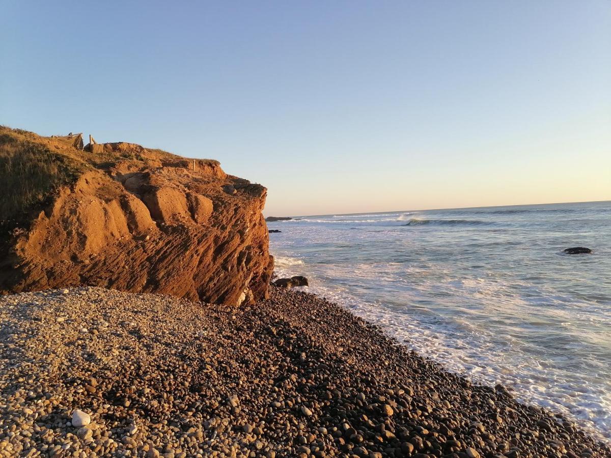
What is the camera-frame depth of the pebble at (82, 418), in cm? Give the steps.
Opposite edges: (71, 420), (91, 420)
Real size parallel to the image plane ≈ 24.2 cm
Size in the image = 91 − 71 = 20 px
Focal length ≈ 340 px
Distance from the camera = focal length × real size ÷ size in the image = 340 × 24.2 ÷ 20 = 411.4 cm
